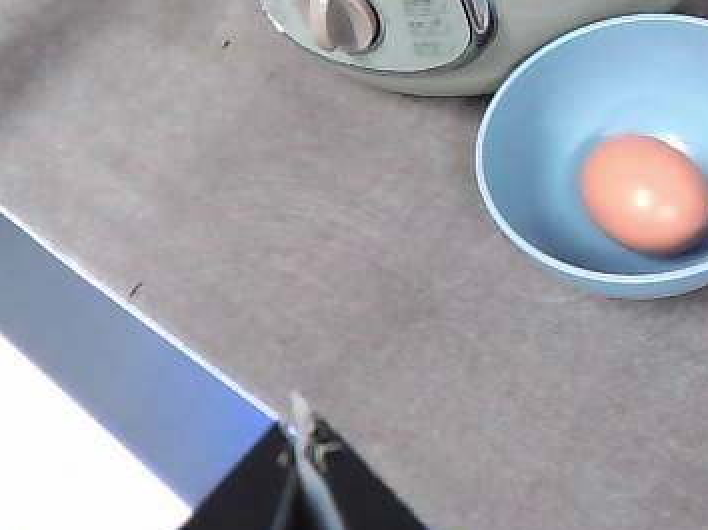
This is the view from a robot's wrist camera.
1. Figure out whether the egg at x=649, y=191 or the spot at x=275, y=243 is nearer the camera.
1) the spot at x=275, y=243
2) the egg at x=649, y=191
2)
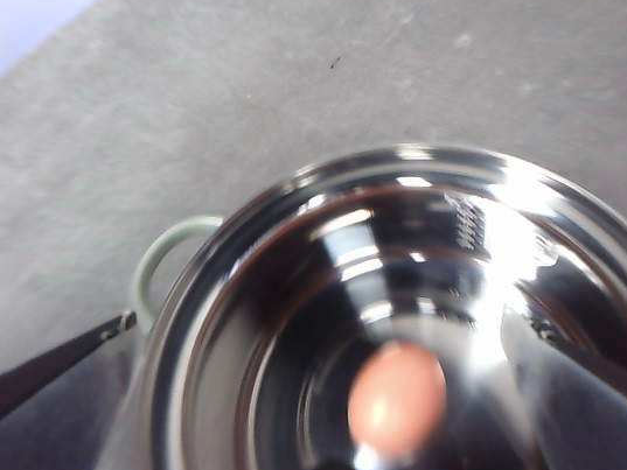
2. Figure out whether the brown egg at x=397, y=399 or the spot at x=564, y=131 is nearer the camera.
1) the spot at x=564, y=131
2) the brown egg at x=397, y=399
2)
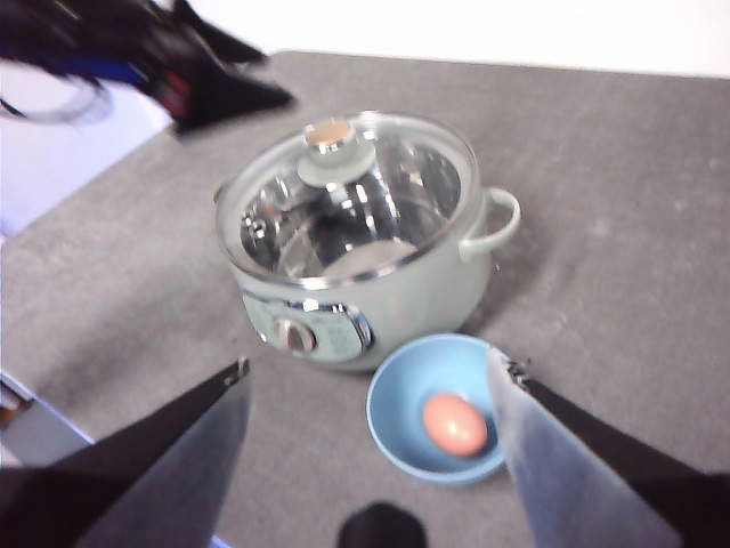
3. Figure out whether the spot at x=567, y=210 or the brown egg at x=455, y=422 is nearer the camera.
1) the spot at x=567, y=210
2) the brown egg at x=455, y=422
2)
